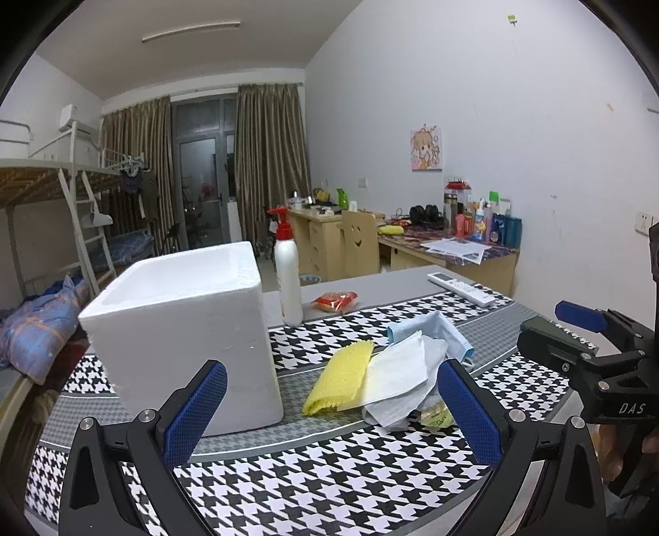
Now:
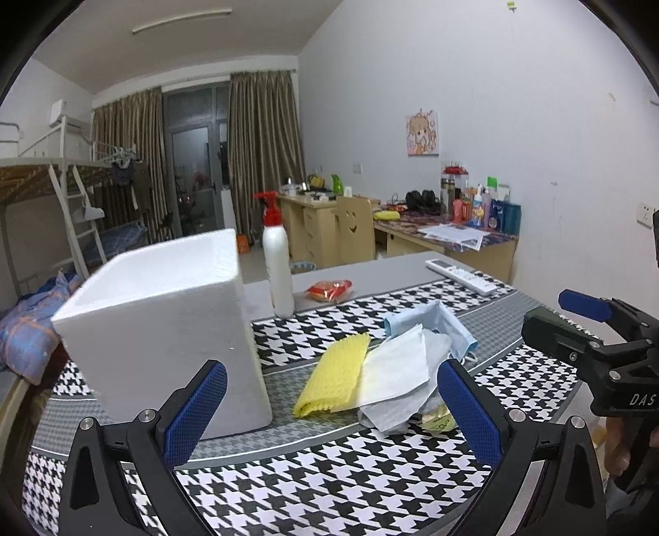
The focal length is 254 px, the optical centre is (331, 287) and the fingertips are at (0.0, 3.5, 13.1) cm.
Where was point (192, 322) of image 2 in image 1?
[217, 324]
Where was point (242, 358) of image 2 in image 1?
[260, 359]
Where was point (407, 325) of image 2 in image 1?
[409, 332]
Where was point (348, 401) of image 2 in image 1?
[353, 399]
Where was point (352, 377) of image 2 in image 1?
[357, 379]
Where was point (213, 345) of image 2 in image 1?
[235, 347]
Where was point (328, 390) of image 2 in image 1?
[335, 390]
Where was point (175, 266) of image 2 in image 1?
[193, 274]
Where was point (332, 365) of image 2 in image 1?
[339, 368]
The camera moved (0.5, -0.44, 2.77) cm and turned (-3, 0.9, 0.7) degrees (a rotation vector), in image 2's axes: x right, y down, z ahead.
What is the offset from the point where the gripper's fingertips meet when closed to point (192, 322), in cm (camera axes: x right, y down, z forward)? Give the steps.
Match in image 1: (217, 324)
Lens distortion: too large to triangulate
Depth by eye: about 15.5 cm
Right of the camera: about -9.5 cm
Down from the camera: about 2.4 cm
From the fingertips = (right, down, depth) - fingertips = (-9.5, 2.4, 15.5) - (0.0, 3.5, 13.1) = (-9.5, -1.1, 2.4) cm
Between the fingers? no
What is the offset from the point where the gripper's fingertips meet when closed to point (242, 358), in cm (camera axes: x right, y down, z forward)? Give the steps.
Match in image 1: (260, 359)
Lens distortion: too large to triangulate
Depth by eye: about 18.1 cm
Right of the camera: about -6.8 cm
Down from the camera: about 5.4 cm
From the fingertips = (right, down, depth) - fingertips = (-6.8, 5.4, 18.1) - (0.0, 3.5, 13.1) = (-6.8, 1.9, 5.0) cm
Between the fingers? no
